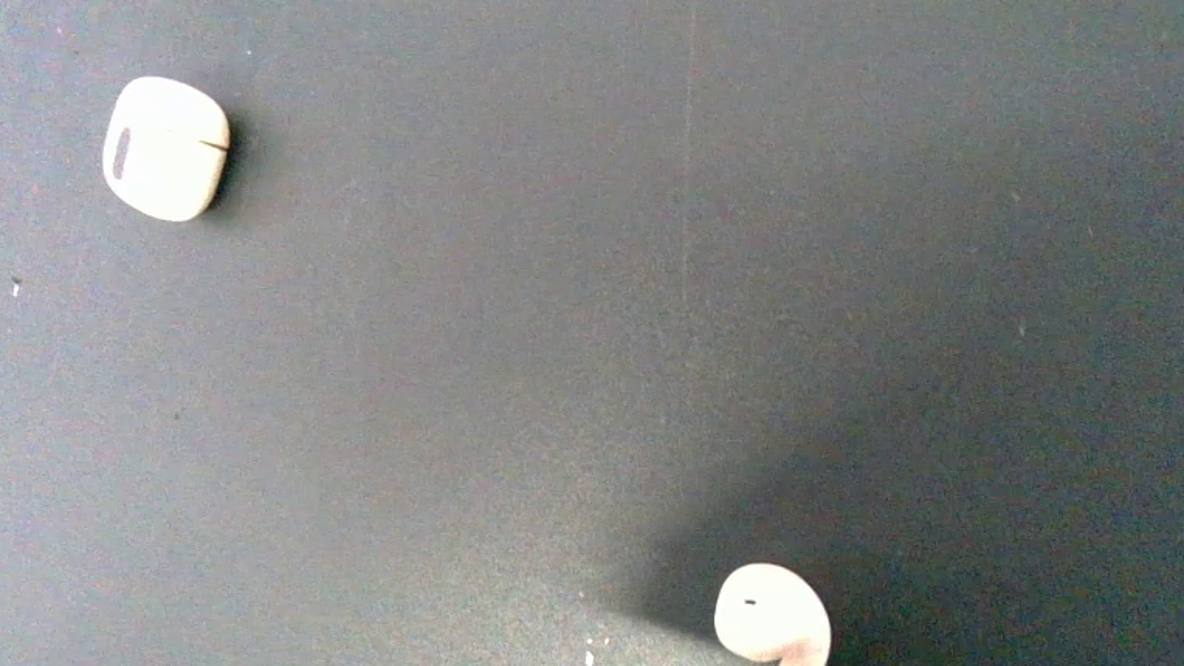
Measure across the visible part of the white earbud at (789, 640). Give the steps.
Real size: about 1.6 cm
Edge pixels: (742, 656), (829, 627)
Size in pixels = sqrt((829 - 742)^2 + (656 - 627)^2) = 92 px
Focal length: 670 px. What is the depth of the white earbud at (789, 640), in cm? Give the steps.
Distance = focal length * real size / size in pixels = 670 * 1.6 / 92 = 11.7 cm
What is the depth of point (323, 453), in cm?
18.7
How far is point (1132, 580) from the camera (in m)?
0.09
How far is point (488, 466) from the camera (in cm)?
15.3
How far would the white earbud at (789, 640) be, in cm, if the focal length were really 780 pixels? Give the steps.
Distance = focal length * real size / size in pixels = 780 * 1.6 / 92 = 13.6 cm
